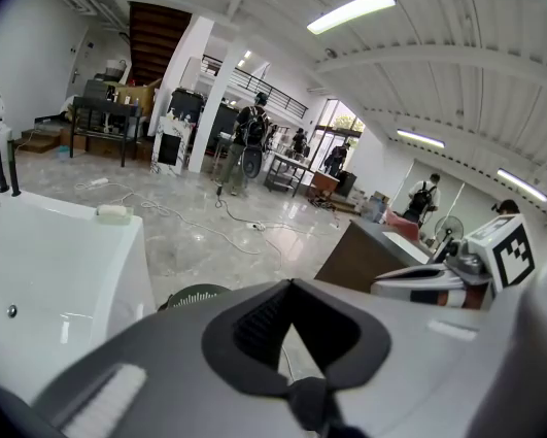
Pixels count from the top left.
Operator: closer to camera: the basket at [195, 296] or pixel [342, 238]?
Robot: basket at [195, 296]
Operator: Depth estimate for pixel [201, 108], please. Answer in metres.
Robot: 2.21
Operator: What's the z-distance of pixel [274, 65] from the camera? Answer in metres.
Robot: 5.57
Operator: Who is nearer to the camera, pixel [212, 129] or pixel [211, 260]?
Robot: pixel [211, 260]
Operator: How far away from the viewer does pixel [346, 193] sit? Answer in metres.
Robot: 5.04
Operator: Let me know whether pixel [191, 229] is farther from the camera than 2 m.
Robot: Nope
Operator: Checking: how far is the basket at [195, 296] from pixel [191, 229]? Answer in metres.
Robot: 0.81
